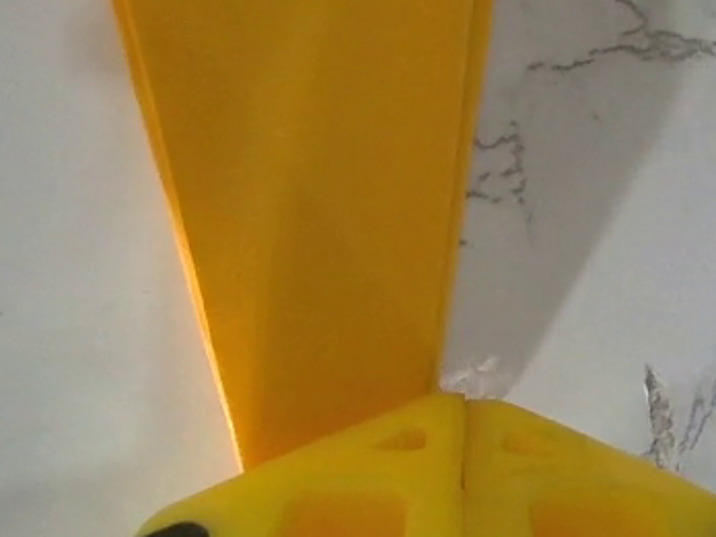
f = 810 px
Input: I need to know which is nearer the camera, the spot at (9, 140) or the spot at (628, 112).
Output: spot at (9, 140)
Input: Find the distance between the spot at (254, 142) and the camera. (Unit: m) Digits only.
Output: 0.078
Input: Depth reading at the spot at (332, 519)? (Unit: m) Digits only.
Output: 0.074
